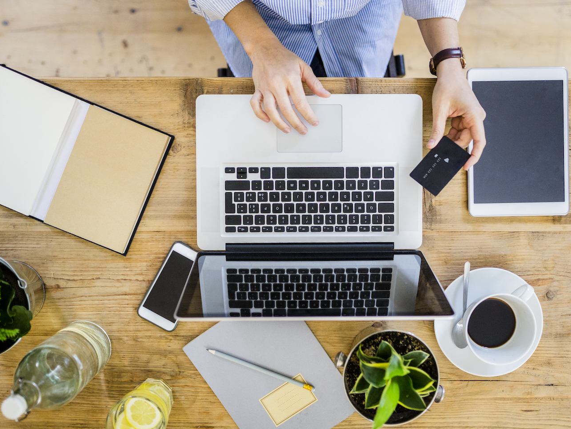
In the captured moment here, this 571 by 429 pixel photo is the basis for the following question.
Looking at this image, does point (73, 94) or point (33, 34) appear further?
point (33, 34)

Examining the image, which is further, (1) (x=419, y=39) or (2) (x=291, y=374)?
(1) (x=419, y=39)

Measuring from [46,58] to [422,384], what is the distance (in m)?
1.72

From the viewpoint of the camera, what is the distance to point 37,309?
0.76 m

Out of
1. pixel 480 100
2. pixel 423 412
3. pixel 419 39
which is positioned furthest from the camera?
pixel 419 39

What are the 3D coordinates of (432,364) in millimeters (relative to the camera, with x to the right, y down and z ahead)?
(269, 274, 627)

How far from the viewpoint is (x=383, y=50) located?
0.90m

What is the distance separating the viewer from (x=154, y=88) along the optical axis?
770mm

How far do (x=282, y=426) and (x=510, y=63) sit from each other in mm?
1522

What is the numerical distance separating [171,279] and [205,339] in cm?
15

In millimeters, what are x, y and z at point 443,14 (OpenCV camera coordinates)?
(330, -416, 715)

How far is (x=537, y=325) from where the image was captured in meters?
0.71

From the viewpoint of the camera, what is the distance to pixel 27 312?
0.64m

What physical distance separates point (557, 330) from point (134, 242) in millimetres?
940

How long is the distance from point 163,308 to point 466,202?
27.3 inches

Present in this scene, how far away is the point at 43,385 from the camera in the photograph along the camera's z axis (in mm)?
632

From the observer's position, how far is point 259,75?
28.2 inches

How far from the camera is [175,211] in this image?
30.6 inches

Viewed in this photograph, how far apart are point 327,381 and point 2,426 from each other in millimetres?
694

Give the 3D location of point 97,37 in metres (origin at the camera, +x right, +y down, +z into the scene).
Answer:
(-0.75, -0.70, 1.42)

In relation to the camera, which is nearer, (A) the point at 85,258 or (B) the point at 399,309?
(B) the point at 399,309

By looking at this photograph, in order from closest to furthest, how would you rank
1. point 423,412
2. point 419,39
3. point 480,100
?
point 423,412
point 480,100
point 419,39

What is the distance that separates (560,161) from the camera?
70 cm
